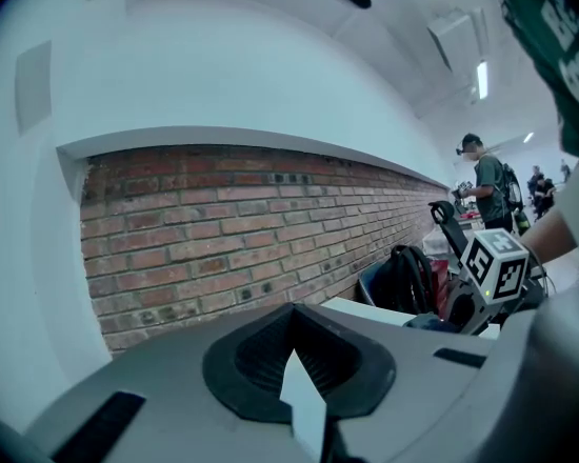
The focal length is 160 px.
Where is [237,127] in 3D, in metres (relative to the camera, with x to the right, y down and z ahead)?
(-0.158, -0.315, 0.420)

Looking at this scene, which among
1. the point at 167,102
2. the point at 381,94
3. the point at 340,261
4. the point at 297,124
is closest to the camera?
the point at 167,102

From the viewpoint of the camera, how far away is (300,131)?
0.541 meters

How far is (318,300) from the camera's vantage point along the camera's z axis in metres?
0.652

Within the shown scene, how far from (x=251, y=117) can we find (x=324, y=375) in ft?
1.987

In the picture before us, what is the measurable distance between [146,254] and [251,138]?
1.647 ft

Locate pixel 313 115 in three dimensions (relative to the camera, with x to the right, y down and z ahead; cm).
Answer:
(10.2, -50.2, 59.1)

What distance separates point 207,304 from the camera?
44.8cm

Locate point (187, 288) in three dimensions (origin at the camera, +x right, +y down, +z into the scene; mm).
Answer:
(-312, 178, 427)

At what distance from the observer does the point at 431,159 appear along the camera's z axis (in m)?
1.802

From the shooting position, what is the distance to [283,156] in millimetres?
667

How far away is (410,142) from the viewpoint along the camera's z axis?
130.2cm

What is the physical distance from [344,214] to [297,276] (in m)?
0.420

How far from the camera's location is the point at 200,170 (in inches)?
19.36

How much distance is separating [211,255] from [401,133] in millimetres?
1835

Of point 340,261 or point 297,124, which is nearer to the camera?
point 297,124

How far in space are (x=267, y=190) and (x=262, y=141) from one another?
187mm

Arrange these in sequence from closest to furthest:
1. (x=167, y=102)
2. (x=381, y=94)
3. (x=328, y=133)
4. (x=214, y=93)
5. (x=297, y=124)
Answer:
1. (x=167, y=102)
2. (x=214, y=93)
3. (x=297, y=124)
4. (x=328, y=133)
5. (x=381, y=94)

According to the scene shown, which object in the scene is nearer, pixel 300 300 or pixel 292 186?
pixel 300 300

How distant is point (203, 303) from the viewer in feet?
1.451

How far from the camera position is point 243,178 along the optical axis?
567 millimetres

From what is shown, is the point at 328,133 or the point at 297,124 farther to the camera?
the point at 328,133

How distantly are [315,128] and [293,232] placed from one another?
0.438 m
